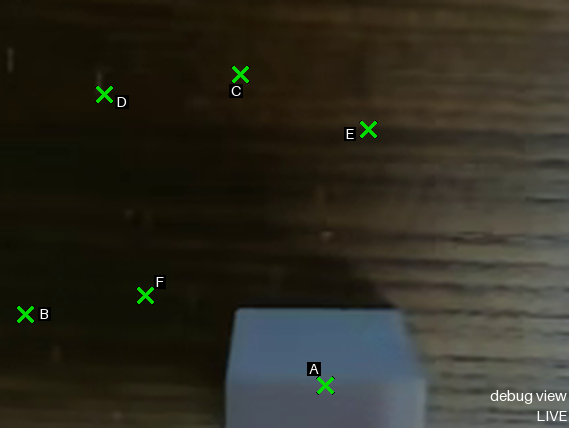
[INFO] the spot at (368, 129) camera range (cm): 13.2
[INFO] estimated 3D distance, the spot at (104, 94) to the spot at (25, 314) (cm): 3.7
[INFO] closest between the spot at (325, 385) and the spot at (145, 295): spot at (325, 385)
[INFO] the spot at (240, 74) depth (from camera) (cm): 13.0
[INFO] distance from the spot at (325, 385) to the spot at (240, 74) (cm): 4.7
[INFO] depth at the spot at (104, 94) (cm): 13.1
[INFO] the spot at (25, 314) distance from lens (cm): 13.9
